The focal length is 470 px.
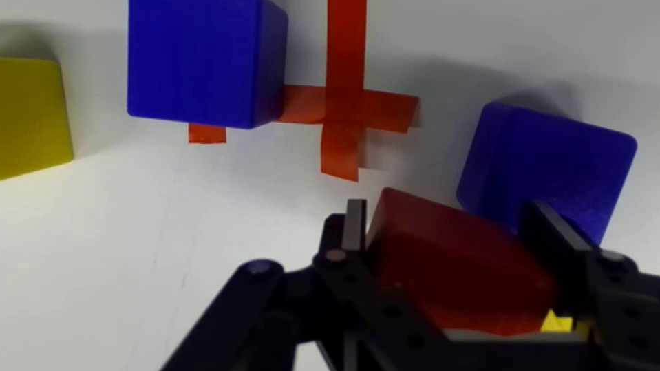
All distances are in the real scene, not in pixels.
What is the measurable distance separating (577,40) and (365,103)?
0.328 ft

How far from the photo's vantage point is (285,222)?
0.24 metres

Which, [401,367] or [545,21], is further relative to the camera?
[545,21]

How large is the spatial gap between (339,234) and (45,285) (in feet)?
0.65

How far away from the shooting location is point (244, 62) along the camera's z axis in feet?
0.57

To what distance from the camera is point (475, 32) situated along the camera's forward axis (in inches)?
8.23

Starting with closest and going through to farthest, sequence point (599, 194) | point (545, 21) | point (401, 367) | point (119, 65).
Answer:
point (401, 367) < point (599, 194) < point (545, 21) < point (119, 65)

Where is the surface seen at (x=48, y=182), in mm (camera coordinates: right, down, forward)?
(-143, -2, 247)

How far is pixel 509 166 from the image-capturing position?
0.567ft

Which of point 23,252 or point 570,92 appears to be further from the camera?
point 23,252

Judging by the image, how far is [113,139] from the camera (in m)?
0.24

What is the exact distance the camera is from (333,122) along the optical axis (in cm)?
22.5

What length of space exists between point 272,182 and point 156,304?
9.3cm

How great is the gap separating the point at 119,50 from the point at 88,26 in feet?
0.06

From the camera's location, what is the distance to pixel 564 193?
0.17 metres

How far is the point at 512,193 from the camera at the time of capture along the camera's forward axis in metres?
0.17

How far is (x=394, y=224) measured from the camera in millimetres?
140

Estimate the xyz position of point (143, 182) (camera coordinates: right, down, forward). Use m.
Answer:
(-0.093, -0.002, 0.242)

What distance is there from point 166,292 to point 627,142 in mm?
225

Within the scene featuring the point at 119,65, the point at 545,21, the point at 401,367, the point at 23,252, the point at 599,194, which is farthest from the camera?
the point at 23,252

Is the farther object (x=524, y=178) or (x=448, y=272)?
(x=524, y=178)

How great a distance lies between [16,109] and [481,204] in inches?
7.74

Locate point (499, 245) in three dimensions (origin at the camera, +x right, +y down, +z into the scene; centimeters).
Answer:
(5.4, 1.9, 14.8)
